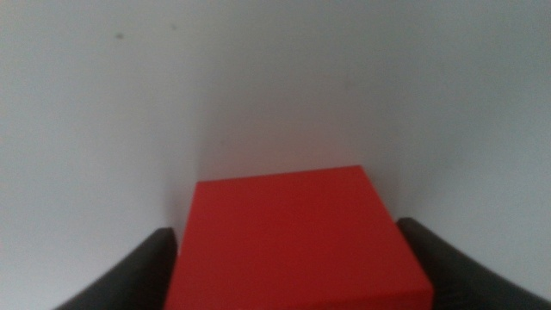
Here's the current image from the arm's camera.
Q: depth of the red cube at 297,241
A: Maybe 3.7 in.
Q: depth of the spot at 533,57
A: Maybe 4.6 in.
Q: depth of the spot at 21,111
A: Maybe 4.4 in.
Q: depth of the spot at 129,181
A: Maybe 4.8 in.
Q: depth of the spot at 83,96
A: Maybe 4.4 in.
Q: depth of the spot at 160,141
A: Maybe 4.6 in.
